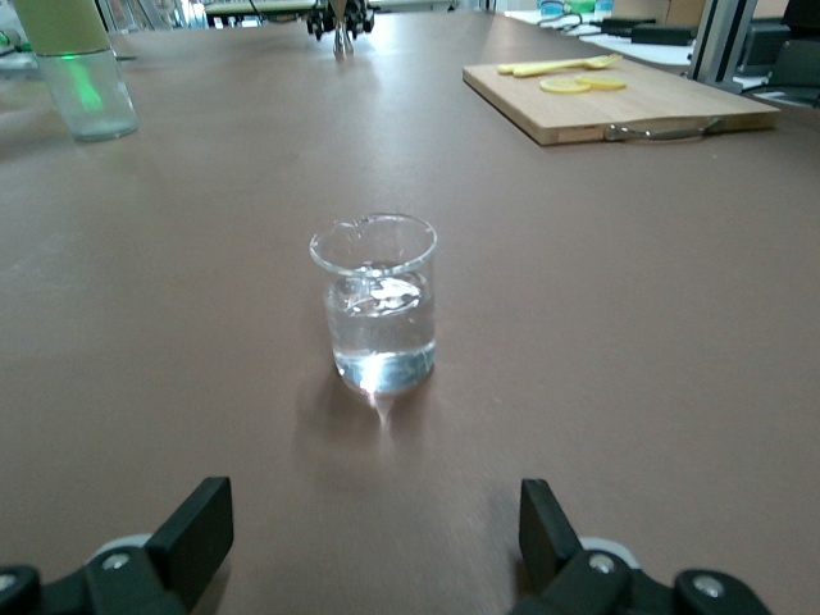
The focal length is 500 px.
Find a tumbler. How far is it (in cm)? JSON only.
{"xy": [376, 301], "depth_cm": 18.3}
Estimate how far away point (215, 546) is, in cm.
13.7
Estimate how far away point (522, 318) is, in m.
0.242
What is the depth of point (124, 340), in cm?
24.1
